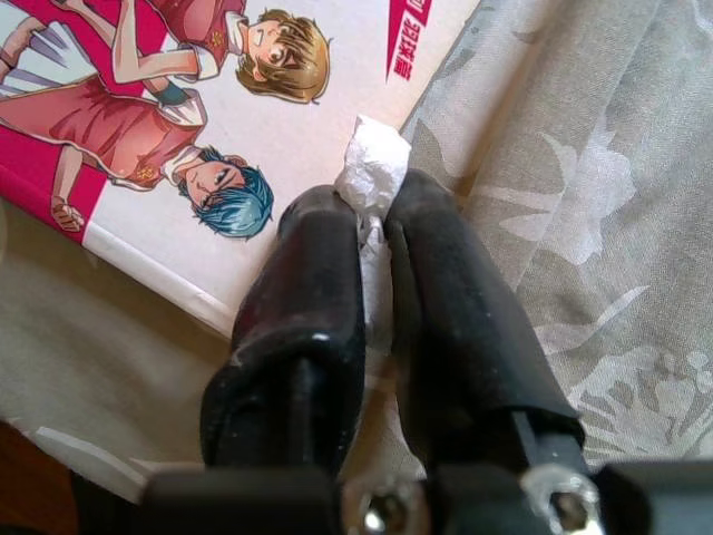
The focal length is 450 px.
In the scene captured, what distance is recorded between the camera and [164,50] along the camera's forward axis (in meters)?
0.096

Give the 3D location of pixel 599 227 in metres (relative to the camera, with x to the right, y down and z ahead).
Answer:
(0.064, -0.009, 0.116)

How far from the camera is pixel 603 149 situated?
115 millimetres

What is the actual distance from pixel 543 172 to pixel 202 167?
0.265ft

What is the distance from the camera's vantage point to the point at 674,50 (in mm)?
117

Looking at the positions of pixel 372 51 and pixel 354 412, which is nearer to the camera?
pixel 354 412

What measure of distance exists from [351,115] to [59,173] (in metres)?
0.063

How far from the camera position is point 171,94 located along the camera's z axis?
9.6 cm

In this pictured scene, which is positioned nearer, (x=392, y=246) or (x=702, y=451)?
(x=392, y=246)

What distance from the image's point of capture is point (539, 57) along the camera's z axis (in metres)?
0.111

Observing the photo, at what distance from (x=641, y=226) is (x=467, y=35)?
0.069 m

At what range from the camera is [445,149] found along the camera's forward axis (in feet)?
0.359

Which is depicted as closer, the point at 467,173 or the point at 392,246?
the point at 392,246

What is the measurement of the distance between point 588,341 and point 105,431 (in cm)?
13.8

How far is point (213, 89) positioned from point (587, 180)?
9.4 centimetres

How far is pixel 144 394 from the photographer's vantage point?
11.9cm

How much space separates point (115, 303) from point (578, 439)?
0.106 meters

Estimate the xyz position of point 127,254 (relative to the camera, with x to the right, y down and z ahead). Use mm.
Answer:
(-48, -2, 94)

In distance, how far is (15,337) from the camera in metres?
0.116

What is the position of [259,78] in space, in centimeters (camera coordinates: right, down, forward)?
(-2.1, -4.1, 9.8)

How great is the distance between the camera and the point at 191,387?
116 mm
